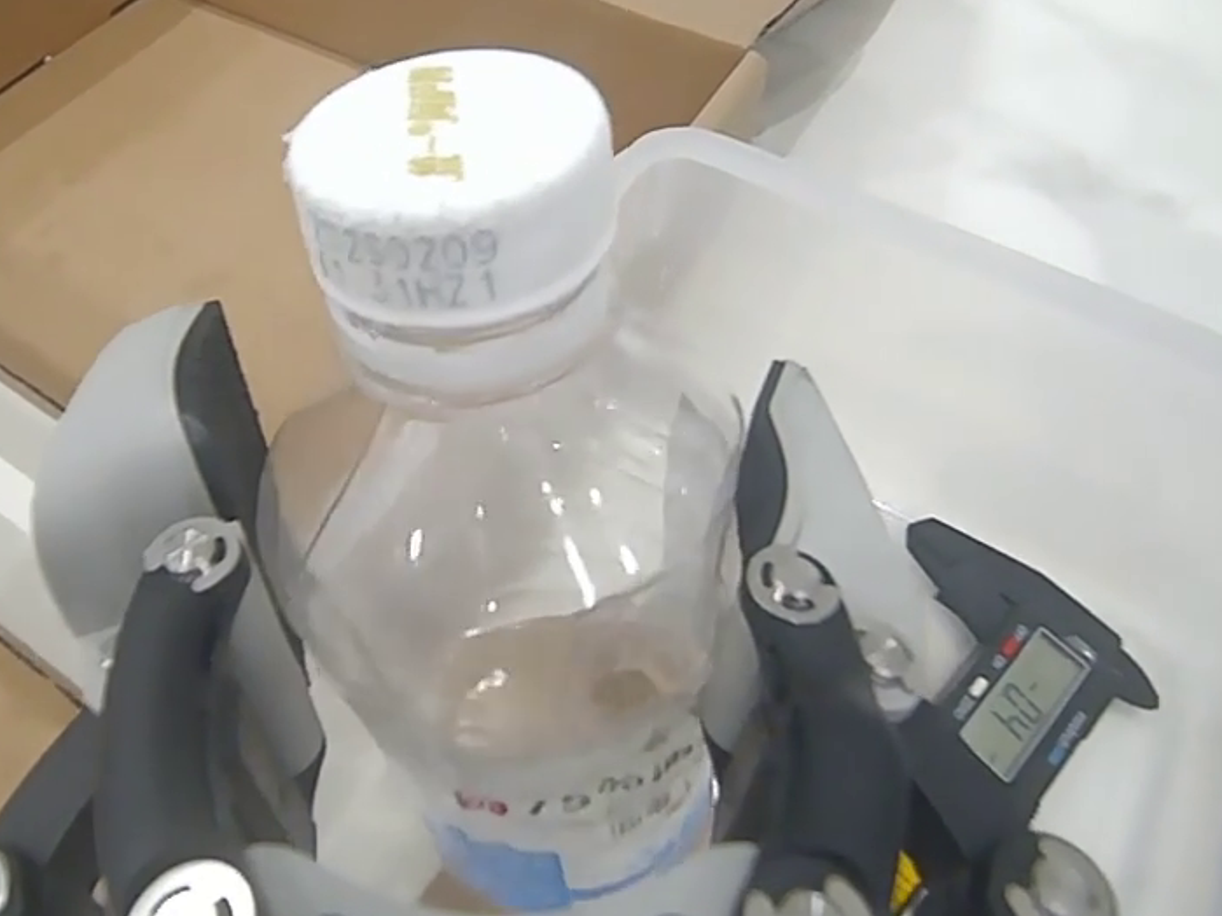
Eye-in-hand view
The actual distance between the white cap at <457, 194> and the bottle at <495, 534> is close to forty-two millimetres.
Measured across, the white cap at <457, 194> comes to thirty-four millimetres.
